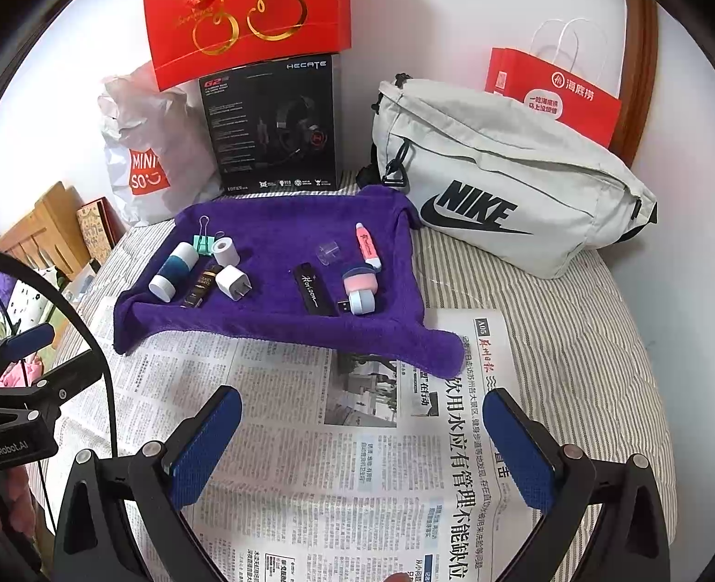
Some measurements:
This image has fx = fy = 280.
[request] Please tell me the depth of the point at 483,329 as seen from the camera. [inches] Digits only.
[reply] 10.4
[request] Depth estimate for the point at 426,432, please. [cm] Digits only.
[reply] 20.8
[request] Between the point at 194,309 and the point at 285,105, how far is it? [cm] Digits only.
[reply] 31.2
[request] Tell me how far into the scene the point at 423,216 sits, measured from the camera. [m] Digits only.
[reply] 0.363
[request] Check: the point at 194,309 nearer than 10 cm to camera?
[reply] no
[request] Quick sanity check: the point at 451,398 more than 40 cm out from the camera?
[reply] no
